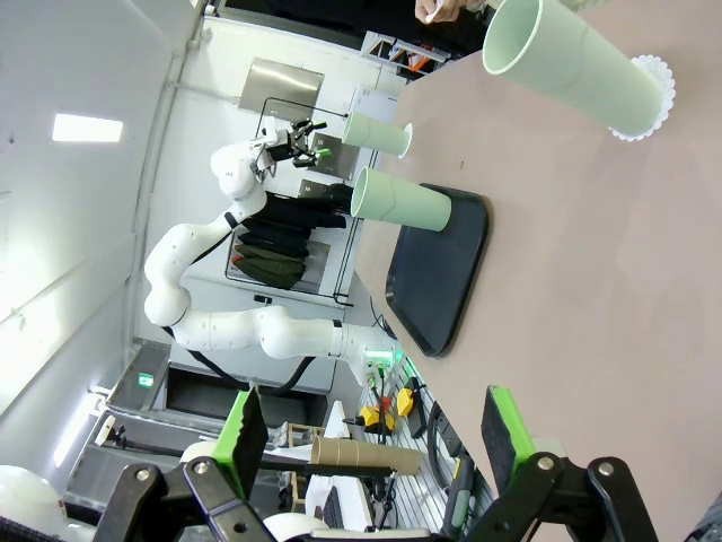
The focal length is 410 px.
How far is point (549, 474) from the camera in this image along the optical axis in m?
0.087

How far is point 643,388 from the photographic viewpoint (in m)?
0.268

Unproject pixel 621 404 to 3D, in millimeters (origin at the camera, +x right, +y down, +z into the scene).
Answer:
(218, 105, 287)

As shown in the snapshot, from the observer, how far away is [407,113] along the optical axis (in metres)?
1.041

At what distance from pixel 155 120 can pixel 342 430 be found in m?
3.806

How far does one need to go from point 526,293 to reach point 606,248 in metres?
0.128

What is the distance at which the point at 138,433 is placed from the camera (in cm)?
332.6

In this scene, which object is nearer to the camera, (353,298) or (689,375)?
(689,375)

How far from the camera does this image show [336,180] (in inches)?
171.58

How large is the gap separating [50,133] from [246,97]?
2.366 metres

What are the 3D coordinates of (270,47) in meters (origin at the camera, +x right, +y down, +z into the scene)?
(-1.011, -2.514, 3.854)

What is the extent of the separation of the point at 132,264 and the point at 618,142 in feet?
14.652

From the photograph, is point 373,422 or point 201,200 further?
point 201,200

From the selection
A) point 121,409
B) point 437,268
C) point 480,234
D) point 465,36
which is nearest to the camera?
point 480,234

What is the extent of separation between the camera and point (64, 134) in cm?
215.6

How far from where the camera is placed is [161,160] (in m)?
3.995

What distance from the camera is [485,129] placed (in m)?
0.615

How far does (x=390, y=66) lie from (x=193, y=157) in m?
2.387

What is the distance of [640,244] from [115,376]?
4.815 meters

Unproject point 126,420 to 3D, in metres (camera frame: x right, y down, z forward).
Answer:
(-2.288, 1.353, 3.332)

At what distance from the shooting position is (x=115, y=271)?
3.470 m

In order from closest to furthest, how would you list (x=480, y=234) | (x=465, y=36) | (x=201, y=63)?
(x=480, y=234), (x=465, y=36), (x=201, y=63)

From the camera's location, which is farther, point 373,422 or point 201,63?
point 201,63
